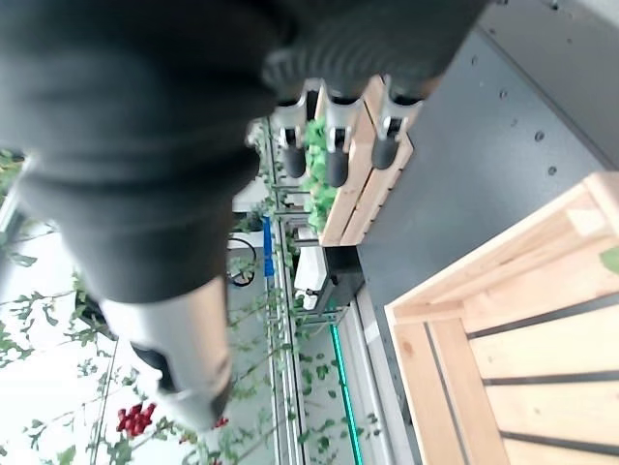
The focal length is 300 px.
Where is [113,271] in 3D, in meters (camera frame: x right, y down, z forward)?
(-0.044, 0.006, 0.075)

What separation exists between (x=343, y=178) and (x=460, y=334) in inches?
15.11

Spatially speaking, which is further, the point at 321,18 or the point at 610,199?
the point at 610,199

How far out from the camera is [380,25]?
77 millimetres

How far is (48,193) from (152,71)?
35 millimetres

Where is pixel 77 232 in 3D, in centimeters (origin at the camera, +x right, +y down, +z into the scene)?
(-4.9, -0.3, 6.9)

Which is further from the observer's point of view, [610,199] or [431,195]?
[431,195]

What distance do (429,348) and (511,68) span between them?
39.8 cm

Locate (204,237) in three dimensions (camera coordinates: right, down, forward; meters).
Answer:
(-0.023, -0.002, 0.078)

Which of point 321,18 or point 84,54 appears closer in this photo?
point 84,54

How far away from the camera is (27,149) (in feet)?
0.198

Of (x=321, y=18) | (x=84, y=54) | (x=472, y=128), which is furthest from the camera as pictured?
(x=472, y=128)

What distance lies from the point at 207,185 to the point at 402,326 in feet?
1.508

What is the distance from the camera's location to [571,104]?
0.334 metres

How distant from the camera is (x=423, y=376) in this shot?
44.7 centimetres

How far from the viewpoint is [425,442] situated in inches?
16.13

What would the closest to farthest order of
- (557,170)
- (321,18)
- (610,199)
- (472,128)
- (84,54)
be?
(84,54) < (321,18) < (610,199) < (557,170) < (472,128)

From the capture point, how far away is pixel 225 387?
122 millimetres

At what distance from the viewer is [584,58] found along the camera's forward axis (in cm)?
32.7

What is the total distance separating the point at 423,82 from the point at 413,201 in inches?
22.21

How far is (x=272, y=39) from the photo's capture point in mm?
66

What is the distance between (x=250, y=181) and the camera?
0.263ft

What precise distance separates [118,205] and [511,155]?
1.576 feet
